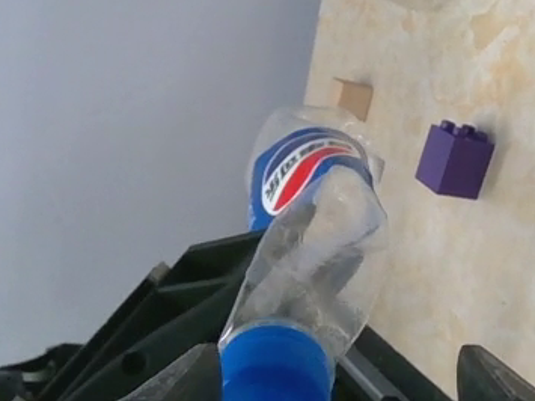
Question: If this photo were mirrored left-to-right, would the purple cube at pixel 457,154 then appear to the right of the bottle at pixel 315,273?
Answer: No

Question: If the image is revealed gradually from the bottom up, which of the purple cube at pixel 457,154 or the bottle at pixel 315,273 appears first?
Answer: The bottle

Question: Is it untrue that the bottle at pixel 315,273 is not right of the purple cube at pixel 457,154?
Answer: No

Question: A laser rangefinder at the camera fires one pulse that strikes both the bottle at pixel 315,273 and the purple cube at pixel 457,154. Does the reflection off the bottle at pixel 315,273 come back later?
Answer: No

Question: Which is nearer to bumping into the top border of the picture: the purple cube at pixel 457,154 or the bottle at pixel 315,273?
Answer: The purple cube

